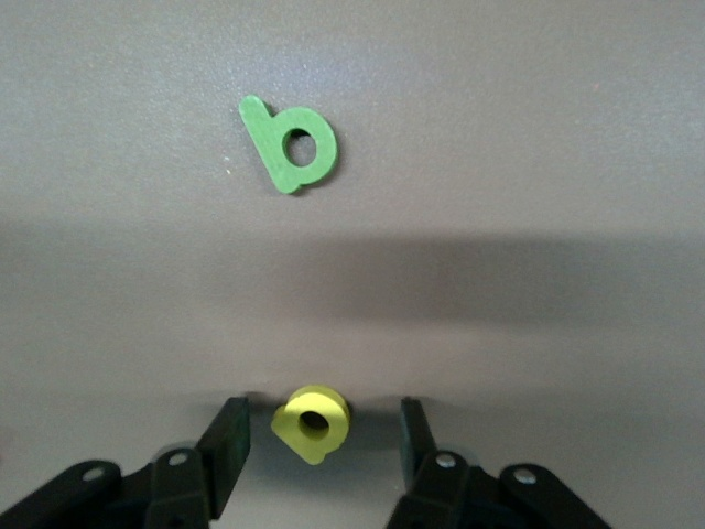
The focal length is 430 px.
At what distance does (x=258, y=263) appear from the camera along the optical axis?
0.150 meters

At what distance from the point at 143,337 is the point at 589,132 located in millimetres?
170

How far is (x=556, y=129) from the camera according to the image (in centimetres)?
13.6

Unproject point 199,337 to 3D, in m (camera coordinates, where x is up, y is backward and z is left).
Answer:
(-0.026, -0.156, 0.057)

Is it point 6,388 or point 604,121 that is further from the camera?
point 6,388

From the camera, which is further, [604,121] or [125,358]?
[125,358]

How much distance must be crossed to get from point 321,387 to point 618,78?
14.2cm

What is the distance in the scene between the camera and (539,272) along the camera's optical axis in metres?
0.144

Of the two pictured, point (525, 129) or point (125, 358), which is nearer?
point (525, 129)

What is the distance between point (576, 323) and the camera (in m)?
0.147

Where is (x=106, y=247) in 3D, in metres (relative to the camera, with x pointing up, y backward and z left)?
(0.007, -0.152, 0.089)

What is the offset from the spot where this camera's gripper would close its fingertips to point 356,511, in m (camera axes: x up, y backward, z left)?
(-0.036, -0.001, -0.011)

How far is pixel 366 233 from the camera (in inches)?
5.72

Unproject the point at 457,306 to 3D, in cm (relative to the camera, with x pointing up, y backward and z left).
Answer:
(-1.4, -14.8, -3.6)

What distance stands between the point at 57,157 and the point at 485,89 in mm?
146

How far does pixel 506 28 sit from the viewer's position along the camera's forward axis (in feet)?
0.431

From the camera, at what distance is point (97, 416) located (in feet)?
0.539

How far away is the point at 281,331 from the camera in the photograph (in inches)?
6.04

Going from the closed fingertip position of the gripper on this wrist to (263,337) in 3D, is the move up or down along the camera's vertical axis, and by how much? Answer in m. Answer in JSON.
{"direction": "up", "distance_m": 0.034}

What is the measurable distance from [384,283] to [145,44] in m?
0.112

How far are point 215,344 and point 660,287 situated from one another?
15.7 cm

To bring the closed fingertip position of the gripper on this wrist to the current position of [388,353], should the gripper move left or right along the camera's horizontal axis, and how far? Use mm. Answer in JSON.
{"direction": "right", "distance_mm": 23}

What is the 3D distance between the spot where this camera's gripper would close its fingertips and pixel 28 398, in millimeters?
117

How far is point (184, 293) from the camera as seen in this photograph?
0.502ft

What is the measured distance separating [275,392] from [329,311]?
38 mm
